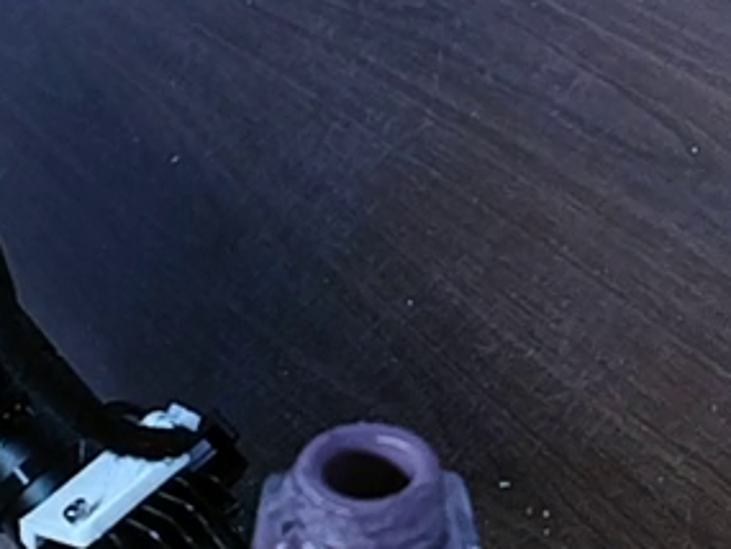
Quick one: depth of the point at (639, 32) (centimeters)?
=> 46.6 cm.
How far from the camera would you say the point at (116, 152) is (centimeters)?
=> 53.2 cm.
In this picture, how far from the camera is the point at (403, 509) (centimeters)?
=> 7.8 cm.
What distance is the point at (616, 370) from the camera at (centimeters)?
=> 36.2 cm.
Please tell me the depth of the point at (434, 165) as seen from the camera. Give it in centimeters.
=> 45.3 cm.
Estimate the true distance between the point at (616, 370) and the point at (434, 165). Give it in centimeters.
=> 15.2 cm.
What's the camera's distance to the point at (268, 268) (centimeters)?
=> 44.5 cm.
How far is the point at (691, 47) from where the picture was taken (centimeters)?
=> 44.9 cm.
